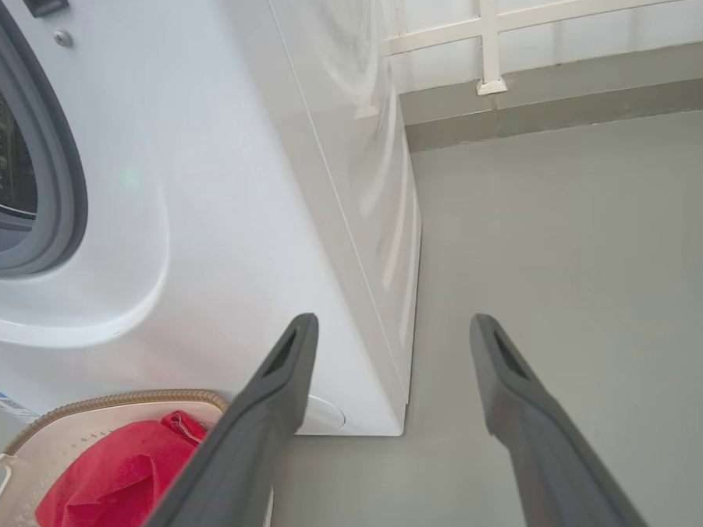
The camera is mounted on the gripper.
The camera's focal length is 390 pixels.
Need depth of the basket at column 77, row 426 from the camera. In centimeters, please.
45.4 cm
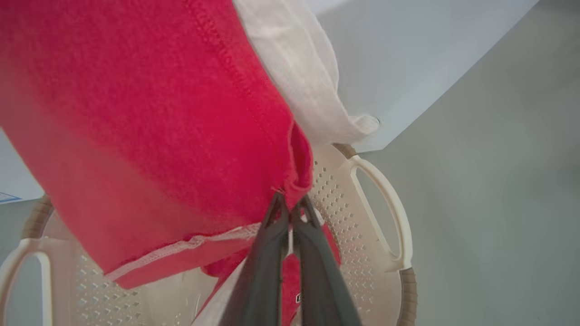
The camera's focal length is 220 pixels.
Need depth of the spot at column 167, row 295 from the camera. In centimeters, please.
24.1 cm
